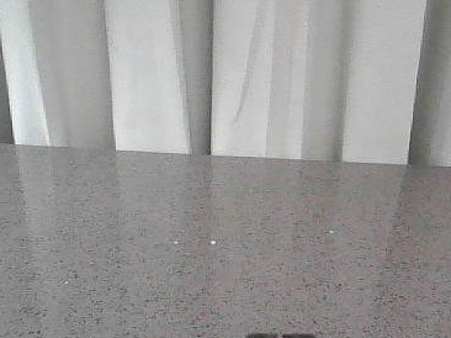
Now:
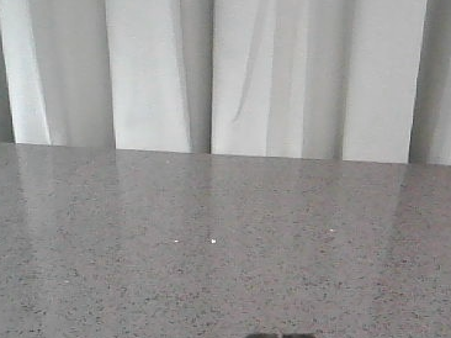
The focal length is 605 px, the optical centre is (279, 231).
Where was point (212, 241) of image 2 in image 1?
[212, 242]
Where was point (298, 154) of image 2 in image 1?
[298, 156]
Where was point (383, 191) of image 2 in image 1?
[383, 193]
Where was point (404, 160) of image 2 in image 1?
[404, 162]
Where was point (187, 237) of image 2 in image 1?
[187, 238]
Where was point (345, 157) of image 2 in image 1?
[345, 158]
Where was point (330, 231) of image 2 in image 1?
[330, 232]
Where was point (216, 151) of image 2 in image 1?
[215, 152]
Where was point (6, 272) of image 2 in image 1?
[6, 273]
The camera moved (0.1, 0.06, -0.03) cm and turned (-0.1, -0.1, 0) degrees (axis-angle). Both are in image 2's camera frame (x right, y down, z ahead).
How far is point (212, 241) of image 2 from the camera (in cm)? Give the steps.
Match in image 1: (212, 242)
Lens distortion: small
Corrected for the turn = (212, 242) rotated by (0.1, 0.1, 0) degrees = (213, 241)
Parallax in x = 213 − 212 = 1 px, too small to triangulate
Estimated depth ≈ 62.0 cm
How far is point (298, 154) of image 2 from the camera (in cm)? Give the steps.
Match in image 1: (298, 156)
Lens distortion: small
Corrected for the turn = (298, 156) rotated by (0.1, 0.1, 0) degrees = (299, 155)
Parallax in x = 299 − 298 = 1 px, too small to triangulate
Estimated depth ≈ 84.2 cm
